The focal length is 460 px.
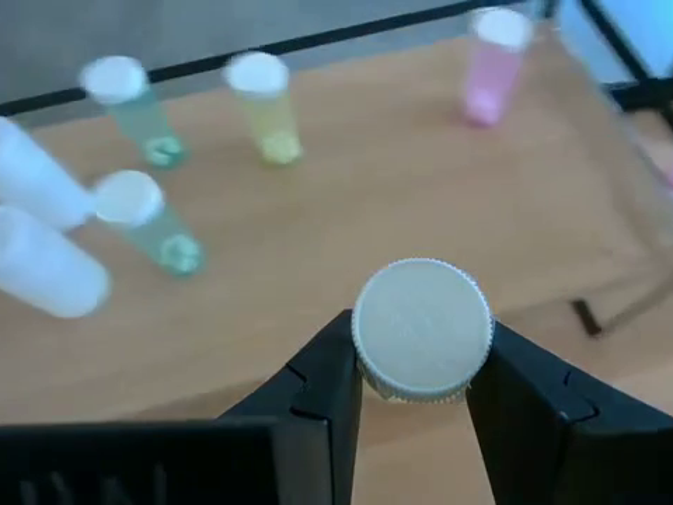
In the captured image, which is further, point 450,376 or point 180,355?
point 180,355

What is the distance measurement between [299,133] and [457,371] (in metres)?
0.223

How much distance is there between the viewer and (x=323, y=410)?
0.212 ft

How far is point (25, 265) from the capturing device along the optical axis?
19.9 cm

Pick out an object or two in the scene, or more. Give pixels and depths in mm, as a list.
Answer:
- white cap [369, 368]: 85 mm
- shelf stand white bottles [23, 260]: 196 mm
- white-capped bottle [422, 333]: 86 mm

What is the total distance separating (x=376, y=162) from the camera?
0.874 feet

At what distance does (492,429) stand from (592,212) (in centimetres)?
20.1

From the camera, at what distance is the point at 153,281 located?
247 millimetres

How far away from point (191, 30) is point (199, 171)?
1920mm

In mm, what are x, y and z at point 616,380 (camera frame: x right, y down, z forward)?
(217, 100, 333)

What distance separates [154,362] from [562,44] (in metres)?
0.315

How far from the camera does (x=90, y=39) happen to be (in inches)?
76.16

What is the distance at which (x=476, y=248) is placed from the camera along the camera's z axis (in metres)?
0.235

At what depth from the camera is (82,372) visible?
22.9cm

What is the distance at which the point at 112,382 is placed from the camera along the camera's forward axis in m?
0.225

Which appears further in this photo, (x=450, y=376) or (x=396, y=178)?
(x=396, y=178)

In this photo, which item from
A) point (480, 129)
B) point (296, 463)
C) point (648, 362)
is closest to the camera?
point (296, 463)

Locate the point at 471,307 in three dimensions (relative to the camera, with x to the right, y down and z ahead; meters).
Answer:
(0.026, 0.011, 0.087)
